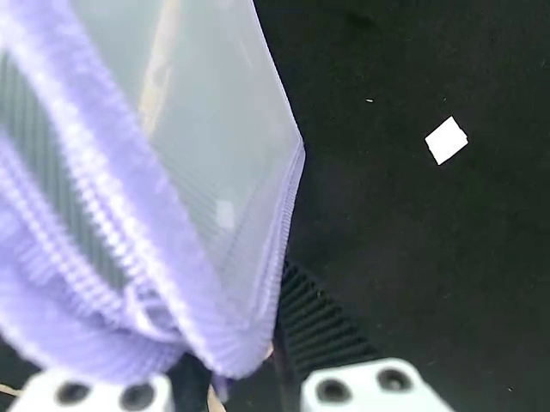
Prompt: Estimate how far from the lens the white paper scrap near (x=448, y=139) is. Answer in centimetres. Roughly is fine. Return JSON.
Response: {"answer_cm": 26}

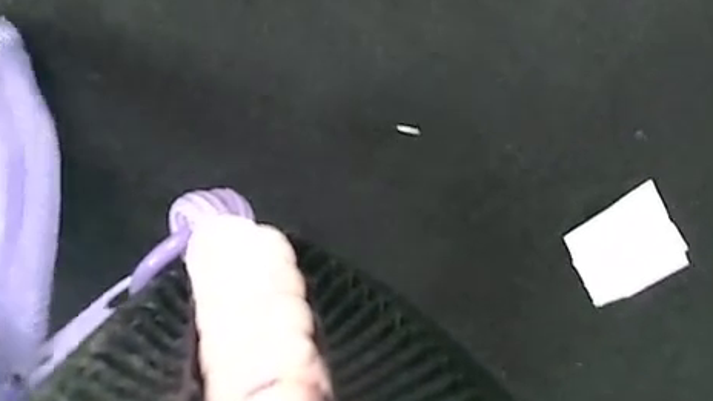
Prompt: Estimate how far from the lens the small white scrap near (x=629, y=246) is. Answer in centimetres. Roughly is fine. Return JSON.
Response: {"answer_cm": 16}

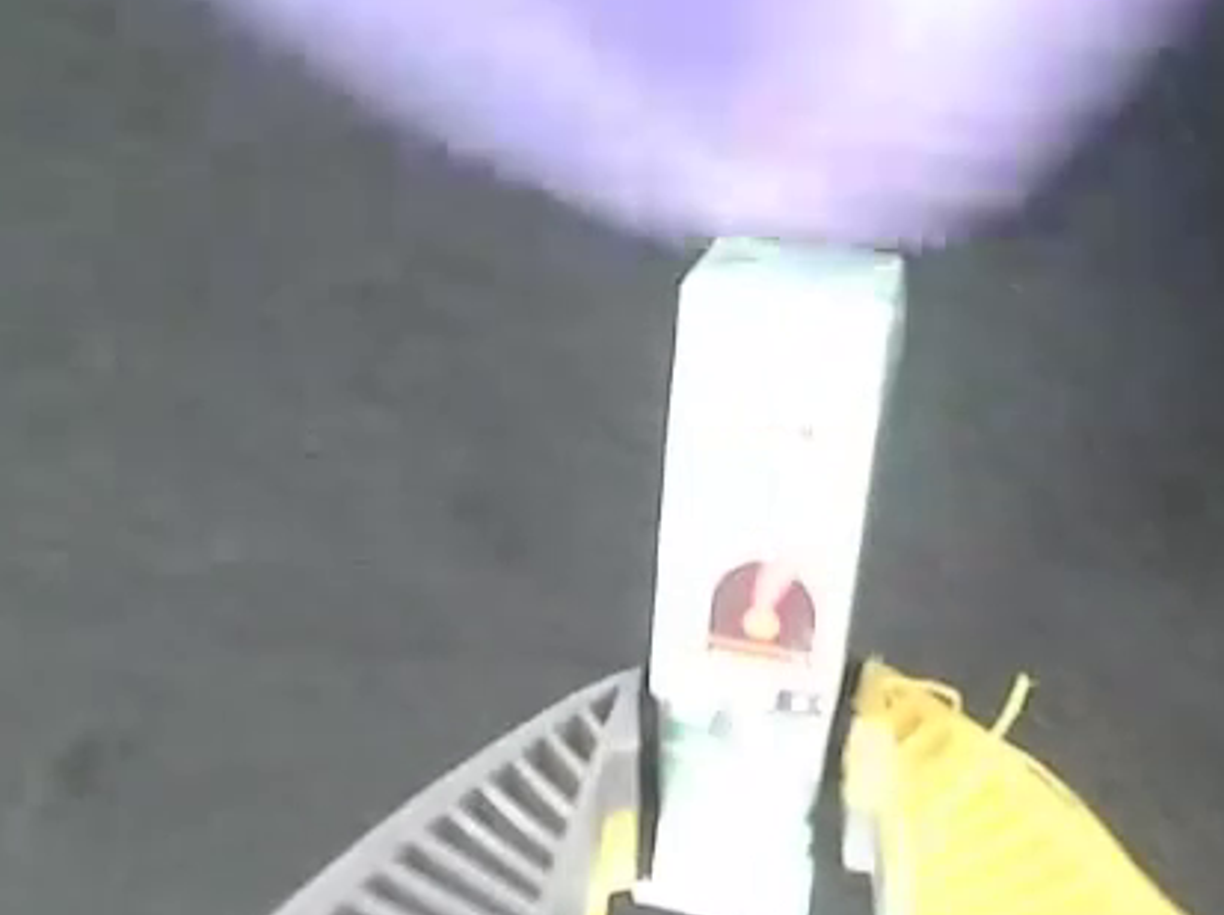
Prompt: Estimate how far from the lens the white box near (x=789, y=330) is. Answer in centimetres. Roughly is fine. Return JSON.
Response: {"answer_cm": 12}

